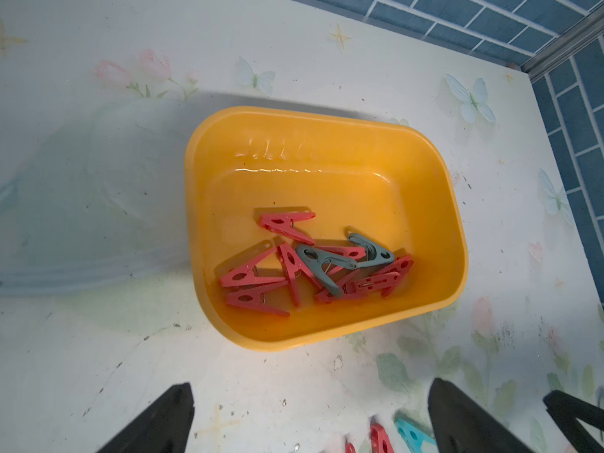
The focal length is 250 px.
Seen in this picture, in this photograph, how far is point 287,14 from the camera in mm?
322

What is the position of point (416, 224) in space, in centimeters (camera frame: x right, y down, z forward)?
(13.4, -0.2, 29.3)

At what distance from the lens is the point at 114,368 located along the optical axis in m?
0.180

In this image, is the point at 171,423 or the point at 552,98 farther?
the point at 552,98

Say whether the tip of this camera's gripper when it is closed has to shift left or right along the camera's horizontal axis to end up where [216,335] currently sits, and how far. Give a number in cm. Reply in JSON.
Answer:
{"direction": "left", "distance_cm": 7.3}

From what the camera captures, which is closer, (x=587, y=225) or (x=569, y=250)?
(x=569, y=250)

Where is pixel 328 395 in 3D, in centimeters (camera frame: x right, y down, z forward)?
(2.5, 14.7, 22.7)

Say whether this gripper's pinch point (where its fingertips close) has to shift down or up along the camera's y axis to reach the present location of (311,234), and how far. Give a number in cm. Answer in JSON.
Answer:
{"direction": "up", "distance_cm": 4.7}

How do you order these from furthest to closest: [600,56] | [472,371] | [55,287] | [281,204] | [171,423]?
[600,56] > [472,371] > [281,204] > [55,287] > [171,423]

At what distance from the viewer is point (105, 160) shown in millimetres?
212

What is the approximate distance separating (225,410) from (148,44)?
309 millimetres

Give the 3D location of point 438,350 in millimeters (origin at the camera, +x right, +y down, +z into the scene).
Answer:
(159, 135, 282)

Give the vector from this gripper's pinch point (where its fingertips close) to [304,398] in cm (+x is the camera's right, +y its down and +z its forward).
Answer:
(0.0, 8.8, 12.7)

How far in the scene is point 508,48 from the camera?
509 millimetres

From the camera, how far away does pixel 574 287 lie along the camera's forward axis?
415 millimetres

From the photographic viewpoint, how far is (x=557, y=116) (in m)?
0.527

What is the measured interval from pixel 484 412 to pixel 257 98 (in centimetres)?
29.0

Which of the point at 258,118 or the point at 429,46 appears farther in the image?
the point at 429,46

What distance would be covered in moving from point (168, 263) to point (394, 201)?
0.248 m

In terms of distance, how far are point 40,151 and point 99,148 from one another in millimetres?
36

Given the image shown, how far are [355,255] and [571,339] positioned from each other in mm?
414

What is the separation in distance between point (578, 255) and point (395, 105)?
0.438 metres

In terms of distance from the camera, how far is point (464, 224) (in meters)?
0.348

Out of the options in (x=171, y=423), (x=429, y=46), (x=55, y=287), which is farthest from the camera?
(x=429, y=46)

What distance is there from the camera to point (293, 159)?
255 millimetres

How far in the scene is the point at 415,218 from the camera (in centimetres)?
29.4

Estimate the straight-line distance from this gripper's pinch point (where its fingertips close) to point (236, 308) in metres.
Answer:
0.131
